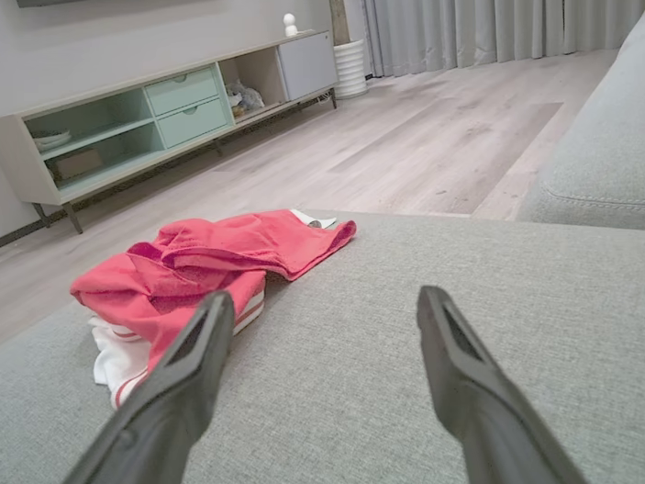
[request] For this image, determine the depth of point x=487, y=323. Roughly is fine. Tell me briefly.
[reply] Point x=487, y=323 appears at a camera distance of 0.26 metres.
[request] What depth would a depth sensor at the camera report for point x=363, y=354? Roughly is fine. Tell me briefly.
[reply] In this image, the depth of point x=363, y=354 is roughly 0.27 metres.
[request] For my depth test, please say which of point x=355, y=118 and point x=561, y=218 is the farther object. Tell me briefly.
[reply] In this photo, of point x=355, y=118 and point x=561, y=218, the more distant one is point x=355, y=118.
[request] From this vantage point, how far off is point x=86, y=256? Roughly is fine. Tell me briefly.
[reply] Seen from the camera, point x=86, y=256 lies at a depth of 1.64 metres.
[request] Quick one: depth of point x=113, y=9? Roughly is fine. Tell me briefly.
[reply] The distance from the camera to point x=113, y=9 is 2.23 metres.
